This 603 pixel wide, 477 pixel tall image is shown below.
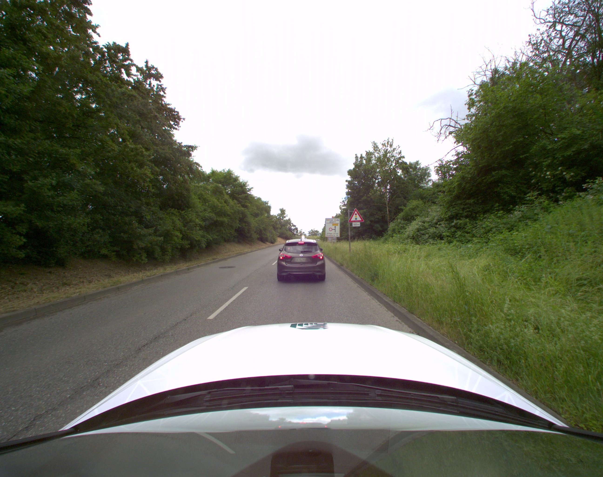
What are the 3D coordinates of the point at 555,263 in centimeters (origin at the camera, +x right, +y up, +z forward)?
(495, -52, 446)

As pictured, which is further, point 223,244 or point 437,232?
point 223,244

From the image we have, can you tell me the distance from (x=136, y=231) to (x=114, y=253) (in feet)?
3.99

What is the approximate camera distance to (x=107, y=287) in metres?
6.41

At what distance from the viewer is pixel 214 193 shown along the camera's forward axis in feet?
64.8

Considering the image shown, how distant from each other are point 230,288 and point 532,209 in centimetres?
1325

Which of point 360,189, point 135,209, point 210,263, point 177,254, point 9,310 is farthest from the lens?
point 360,189

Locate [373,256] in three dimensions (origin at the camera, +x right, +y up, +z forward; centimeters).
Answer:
(232, -66, 775)

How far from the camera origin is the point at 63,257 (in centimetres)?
738

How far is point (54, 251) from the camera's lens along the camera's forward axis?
7.27m

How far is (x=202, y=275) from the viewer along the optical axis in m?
9.49

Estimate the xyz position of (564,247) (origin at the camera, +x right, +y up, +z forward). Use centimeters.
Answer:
(532, -22, 464)

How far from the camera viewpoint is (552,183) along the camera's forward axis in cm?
1076

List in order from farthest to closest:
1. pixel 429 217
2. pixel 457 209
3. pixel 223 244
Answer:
pixel 223 244
pixel 429 217
pixel 457 209

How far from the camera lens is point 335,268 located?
1164 centimetres

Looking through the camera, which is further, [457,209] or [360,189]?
[360,189]

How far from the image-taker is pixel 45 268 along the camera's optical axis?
22.7 ft

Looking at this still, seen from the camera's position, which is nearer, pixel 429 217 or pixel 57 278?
pixel 57 278

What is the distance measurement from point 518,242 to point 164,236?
14377 mm

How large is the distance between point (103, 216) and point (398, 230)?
22.7 metres

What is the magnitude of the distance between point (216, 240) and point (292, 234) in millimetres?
58852

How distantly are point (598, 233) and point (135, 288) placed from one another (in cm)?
1176

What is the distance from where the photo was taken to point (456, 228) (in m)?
14.2
